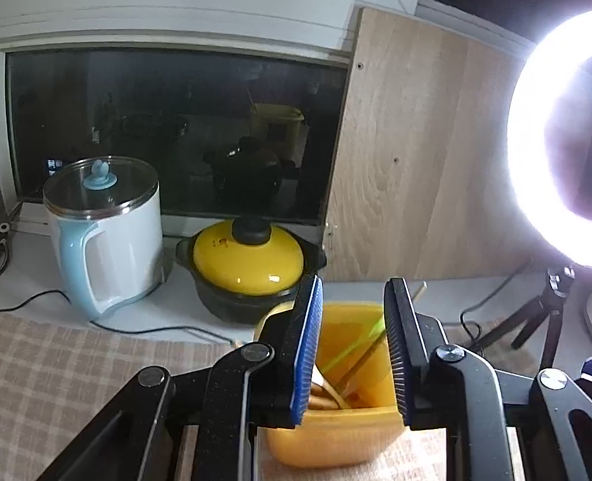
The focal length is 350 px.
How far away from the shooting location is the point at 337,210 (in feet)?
1.595

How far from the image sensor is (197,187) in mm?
571

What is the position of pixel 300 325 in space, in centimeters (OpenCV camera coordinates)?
(0.1, 2.3, 9.3)

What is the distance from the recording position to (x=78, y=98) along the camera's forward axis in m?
0.451

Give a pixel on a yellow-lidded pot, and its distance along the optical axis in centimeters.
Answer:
(252, 261), 40.4 centimeters

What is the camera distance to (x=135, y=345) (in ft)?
1.232

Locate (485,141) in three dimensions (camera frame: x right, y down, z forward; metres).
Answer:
(0.295, -0.152, 0.466)

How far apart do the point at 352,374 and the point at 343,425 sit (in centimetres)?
9.8

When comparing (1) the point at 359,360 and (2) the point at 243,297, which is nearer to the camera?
(1) the point at 359,360

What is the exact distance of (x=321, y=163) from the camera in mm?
570

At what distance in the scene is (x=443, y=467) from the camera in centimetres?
28.3

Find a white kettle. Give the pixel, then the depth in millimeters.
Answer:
(106,233), 353 millimeters

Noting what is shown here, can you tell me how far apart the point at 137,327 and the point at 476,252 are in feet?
1.833

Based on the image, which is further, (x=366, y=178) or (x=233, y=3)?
(x=366, y=178)

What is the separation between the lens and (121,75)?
444mm

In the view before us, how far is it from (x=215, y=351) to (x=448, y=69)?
487 millimetres

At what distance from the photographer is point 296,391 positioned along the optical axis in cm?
7.6

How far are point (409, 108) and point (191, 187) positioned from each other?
374mm

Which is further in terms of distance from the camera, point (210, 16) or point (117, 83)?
point (117, 83)
